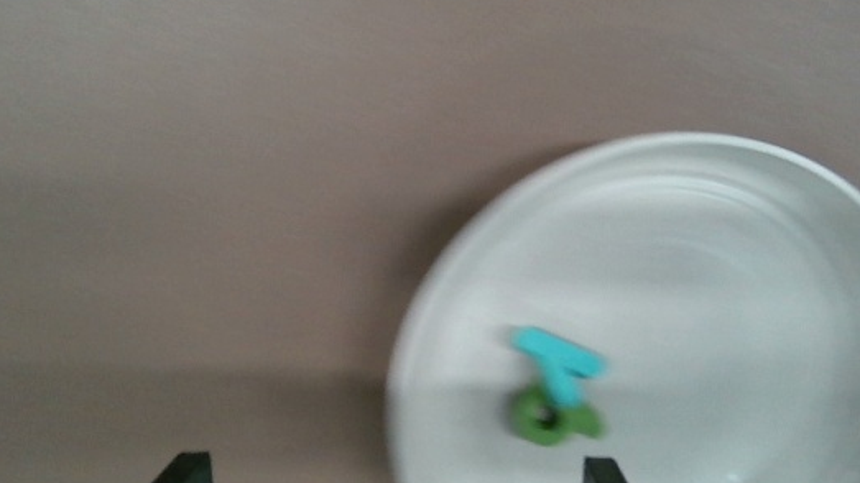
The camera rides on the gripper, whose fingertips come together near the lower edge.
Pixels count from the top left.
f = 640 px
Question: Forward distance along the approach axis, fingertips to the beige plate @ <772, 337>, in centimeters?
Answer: Still 8.2 cm.

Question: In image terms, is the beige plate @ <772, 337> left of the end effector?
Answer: No.

